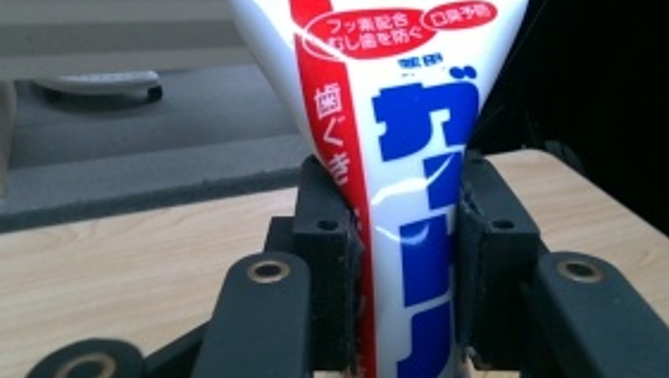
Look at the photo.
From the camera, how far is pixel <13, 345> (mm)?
approximately 323 mm

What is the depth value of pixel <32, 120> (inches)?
approximately 64.5 in

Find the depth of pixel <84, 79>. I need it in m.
approximately 1.648 m

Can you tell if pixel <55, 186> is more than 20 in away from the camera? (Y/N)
Y

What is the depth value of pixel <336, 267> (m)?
approximately 0.079 m

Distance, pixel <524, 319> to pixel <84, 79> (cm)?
approximately 181.5 cm

